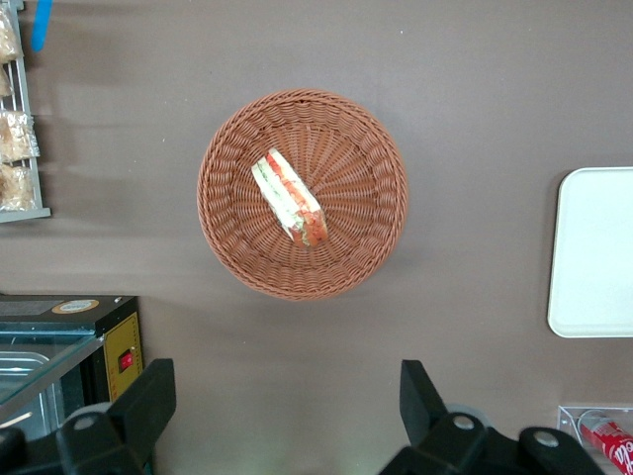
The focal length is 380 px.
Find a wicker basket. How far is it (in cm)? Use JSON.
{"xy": [375, 248], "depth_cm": 55.5}
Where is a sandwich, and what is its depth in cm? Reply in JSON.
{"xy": [290, 198], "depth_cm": 48.1}
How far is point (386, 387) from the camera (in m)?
0.641
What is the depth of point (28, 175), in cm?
57.3
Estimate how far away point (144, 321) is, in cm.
63.5
